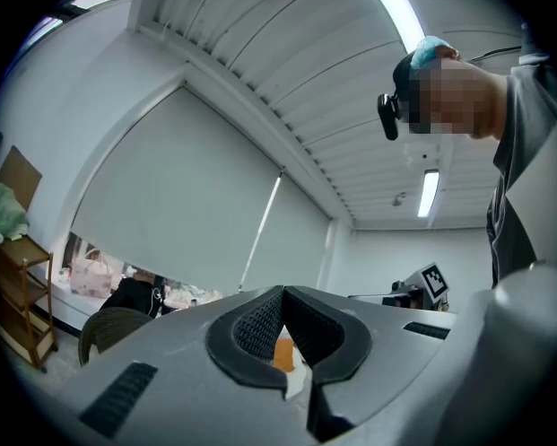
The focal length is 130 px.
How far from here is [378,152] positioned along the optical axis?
1498mm

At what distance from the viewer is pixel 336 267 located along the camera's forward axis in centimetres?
278.1

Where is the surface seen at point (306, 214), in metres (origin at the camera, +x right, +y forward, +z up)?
(0.490, 2.357, 0.142)

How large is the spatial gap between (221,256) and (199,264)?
24.0cm

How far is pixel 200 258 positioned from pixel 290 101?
1.996 m

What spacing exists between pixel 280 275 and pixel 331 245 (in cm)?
145.2

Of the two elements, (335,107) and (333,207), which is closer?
(335,107)

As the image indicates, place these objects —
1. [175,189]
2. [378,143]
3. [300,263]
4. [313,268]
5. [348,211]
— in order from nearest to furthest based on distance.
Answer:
[175,189], [378,143], [300,263], [313,268], [348,211]

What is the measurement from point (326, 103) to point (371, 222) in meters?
2.928

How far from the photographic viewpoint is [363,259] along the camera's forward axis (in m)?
2.902

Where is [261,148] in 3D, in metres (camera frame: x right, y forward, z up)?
(-0.232, 1.696, 1.013)

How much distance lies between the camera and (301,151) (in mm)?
1846

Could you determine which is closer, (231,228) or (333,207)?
(231,228)

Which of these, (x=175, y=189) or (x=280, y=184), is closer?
(x=175, y=189)

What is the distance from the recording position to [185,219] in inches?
42.98

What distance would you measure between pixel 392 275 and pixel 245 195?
336.3cm

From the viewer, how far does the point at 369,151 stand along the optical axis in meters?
1.552

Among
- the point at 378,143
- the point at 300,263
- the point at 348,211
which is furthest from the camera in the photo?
the point at 348,211

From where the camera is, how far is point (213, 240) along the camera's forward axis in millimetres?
1278

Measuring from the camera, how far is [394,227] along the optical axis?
8.644 feet

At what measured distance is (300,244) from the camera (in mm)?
2219

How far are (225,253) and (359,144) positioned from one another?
85.06 inches

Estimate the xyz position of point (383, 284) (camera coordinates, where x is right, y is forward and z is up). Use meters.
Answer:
(2.307, 2.415, -1.377)
